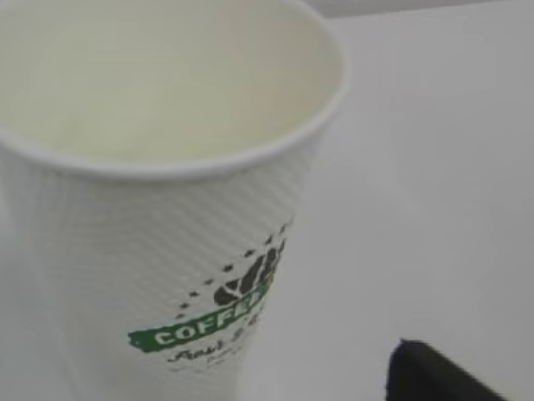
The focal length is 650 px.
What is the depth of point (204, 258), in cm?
13.4
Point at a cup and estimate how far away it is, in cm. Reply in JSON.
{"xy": [153, 187], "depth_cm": 11.2}
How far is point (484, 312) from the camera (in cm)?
23.9
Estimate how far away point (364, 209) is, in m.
0.280
